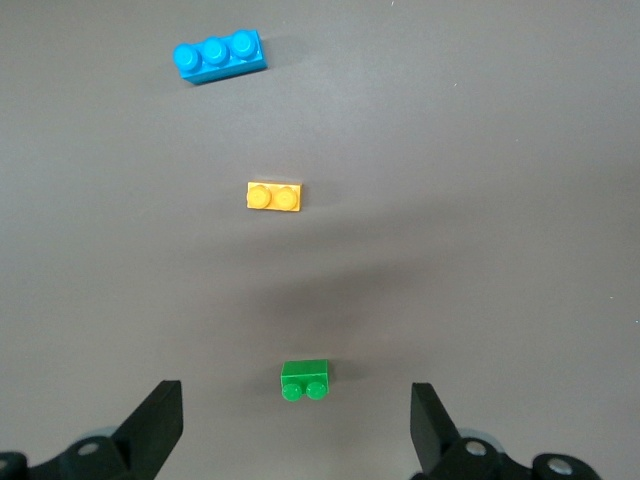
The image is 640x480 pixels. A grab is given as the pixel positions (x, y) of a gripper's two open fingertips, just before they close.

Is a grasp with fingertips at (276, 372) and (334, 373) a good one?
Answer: Yes

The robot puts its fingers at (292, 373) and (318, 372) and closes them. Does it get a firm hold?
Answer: No

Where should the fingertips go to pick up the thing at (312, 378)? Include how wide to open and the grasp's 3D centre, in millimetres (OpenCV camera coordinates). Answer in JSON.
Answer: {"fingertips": [[278, 378], [333, 375]], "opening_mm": 76, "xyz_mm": [-24, 183, 533]}

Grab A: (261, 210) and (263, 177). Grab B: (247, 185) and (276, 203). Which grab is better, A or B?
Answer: A

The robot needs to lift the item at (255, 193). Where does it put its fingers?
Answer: [[274, 215], [277, 173]]

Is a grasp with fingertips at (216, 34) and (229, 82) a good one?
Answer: Yes

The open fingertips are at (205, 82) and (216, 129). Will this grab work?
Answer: No

